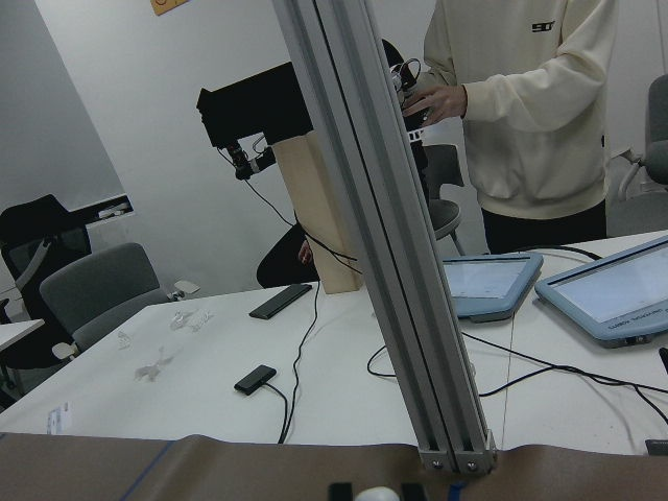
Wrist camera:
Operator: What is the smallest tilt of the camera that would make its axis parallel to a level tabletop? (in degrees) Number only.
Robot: 18
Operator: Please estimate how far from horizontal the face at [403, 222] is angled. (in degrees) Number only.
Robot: 90
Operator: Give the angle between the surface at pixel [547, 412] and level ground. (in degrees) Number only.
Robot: 0
